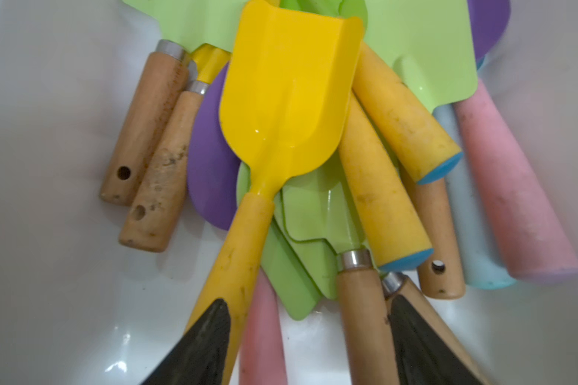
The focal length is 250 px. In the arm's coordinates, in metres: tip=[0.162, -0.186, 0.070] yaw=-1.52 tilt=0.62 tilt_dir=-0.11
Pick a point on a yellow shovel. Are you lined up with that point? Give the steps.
Yellow shovel: at (290, 92)
Where the gripper would land if lowered vertically: (301, 278)
Gap right in the image ≈ -0.007 m
Gap up in the image ≈ 0.087 m
Image right, in the arm's axes = (cos(yaw), sin(yaw)) = (cos(-1.52), sin(-1.52)) = (0.051, -0.999)
Image up, in the arm's axes = (-sin(yaw), cos(yaw)) = (0.999, 0.051)
Move = gap right × image right + gap up × image up = -0.007 × (0.051, -0.999) + 0.087 × (0.999, 0.051) = (0.087, 0.011) m
New position = tip + move = (0.162, -0.186) + (0.087, 0.011) = (0.249, -0.175) m
Length of the move = √(0.087² + 0.011²) = 0.088 m
Lined up (within 0.02 m)? 0.088 ≥ 0.02, so no
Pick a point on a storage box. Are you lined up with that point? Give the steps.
Storage box: at (27, 177)
Where the gripper would land if lowered vertically: (301, 278)
Gap right in the image ≈ -0.109 m
Gap up in the image ≈ 0.047 m
Image right, in the arm's axes = (cos(yaw), sin(yaw)) = (cos(-1.52), sin(-1.52)) = (0.051, -0.999)
Image up, in the arm's axes = (-sin(yaw), cos(yaw)) = (0.999, 0.051)
Move = gap right × image right + gap up × image up = -0.109 × (0.051, -0.999) + 0.047 × (0.999, 0.051) = (0.041, 0.111) m
New position = tip + move = (0.162, -0.186) + (0.041, 0.111) = (0.203, -0.075) m
Length of the move = √(0.041² + 0.111²) = 0.118 m
Lined up (within 0.02 m)? 0.118 ≥ 0.02, so no
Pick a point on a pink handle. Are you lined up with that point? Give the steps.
Pink handle: at (263, 324)
Where the gripper would land if lowered vertically: (301, 278)
Gap right in the image ≈ -0.019 m
Gap up in the image ≈ -0.017 m
Image right, in the arm's axes = (cos(yaw), sin(yaw)) = (cos(-1.52), sin(-1.52)) = (0.051, -0.999)
Image up, in the arm's axes = (-sin(yaw), cos(yaw)) = (0.999, 0.051)
Move = gap right × image right + gap up × image up = -0.019 × (0.051, -0.999) + (-0.017) × (0.999, 0.051) = (-0.018, 0.018) m
New position = tip + move = (0.162, -0.186) + (-0.018, 0.018) = (0.144, -0.168) m
Length of the move = √((-0.018)² + 0.018²) = 0.025 m
Lined up (within 0.02 m)? 0.025 ≥ 0.02, so no
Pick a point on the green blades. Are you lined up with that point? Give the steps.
Green blades: at (317, 209)
Where the gripper would land if lowered vertically: (301, 278)
Gap right in the image ≈ 0.010 m
Gap up in the image ≈ 0.034 m
Image right, in the arm's axes = (cos(yaw), sin(yaw)) = (cos(-1.52), sin(-1.52)) = (0.051, -0.999)
Image up, in the arm's axes = (-sin(yaw), cos(yaw)) = (0.999, 0.051)
Move = gap right × image right + gap up × image up = 0.010 × (0.051, -0.999) + 0.034 × (0.999, 0.051) = (0.034, -0.008) m
New position = tip + move = (0.162, -0.186) + (0.034, -0.008) = (0.196, -0.194) m
Length of the move = √(0.034² + (-0.008)²) = 0.035 m
Lined up (within 0.02 m)? 0.035 ≥ 0.02, so no
